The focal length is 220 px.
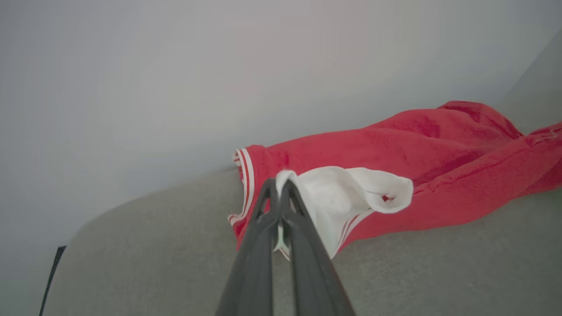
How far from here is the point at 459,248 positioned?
0.758 feet

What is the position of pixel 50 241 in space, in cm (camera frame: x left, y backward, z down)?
(57.8, -50.6, 22.2)

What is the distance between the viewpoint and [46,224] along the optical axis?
495 millimetres

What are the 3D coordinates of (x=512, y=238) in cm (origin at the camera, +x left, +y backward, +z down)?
(-26.3, -22.8, 9.6)

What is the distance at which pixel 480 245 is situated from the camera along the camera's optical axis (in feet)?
0.749

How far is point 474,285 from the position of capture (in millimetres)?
205

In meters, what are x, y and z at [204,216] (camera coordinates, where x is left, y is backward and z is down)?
(0.104, -0.295, 0.087)

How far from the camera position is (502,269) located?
8.26 inches

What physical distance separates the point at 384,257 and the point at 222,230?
0.197m

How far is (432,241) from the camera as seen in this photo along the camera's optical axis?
0.240 meters

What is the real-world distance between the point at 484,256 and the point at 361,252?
0.426 feet

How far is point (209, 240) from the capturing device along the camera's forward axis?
27.3cm

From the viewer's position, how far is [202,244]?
270 millimetres

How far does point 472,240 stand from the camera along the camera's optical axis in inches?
9.21
